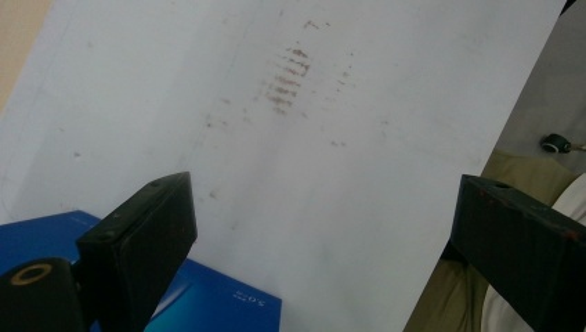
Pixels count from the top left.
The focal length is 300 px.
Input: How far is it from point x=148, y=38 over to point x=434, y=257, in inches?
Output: around 15.7 inches
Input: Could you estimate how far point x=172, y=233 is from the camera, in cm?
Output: around 8.1 centimetres
